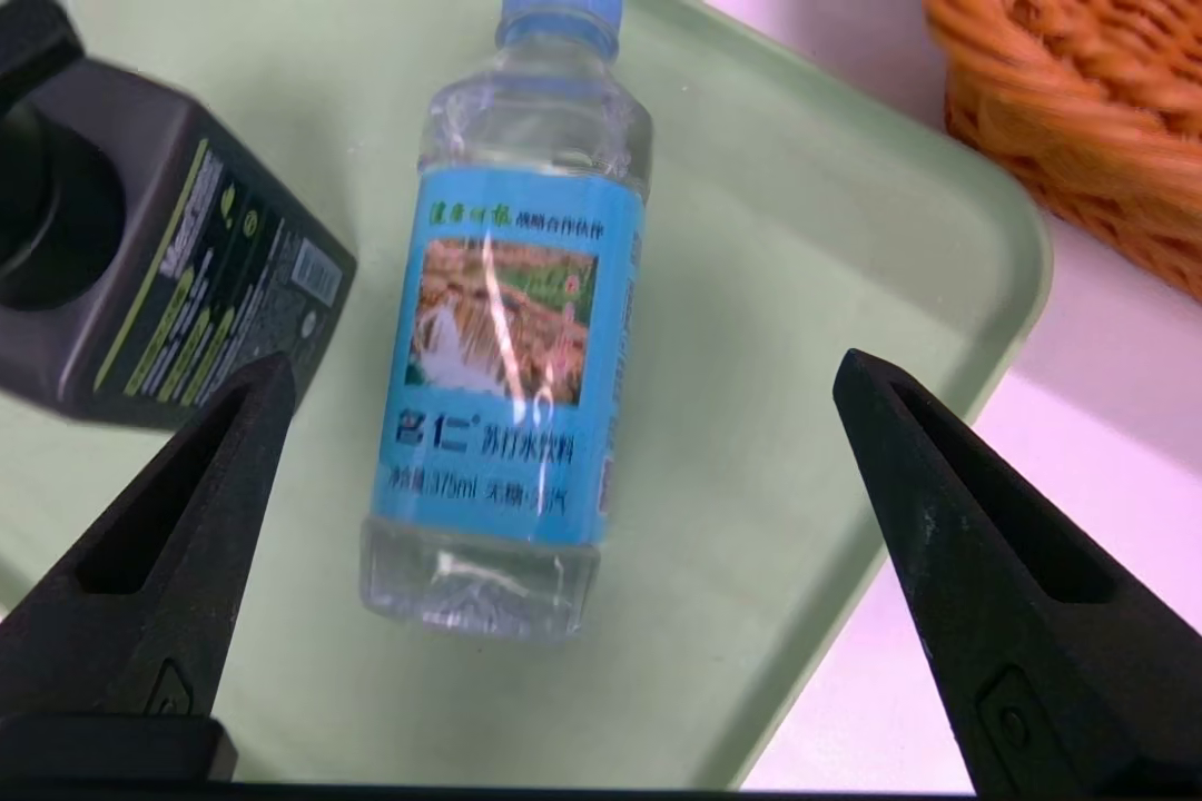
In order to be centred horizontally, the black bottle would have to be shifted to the right.
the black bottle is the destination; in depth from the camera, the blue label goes closer
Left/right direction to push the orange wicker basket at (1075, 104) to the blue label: left.
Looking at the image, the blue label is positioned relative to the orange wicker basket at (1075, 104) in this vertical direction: down.
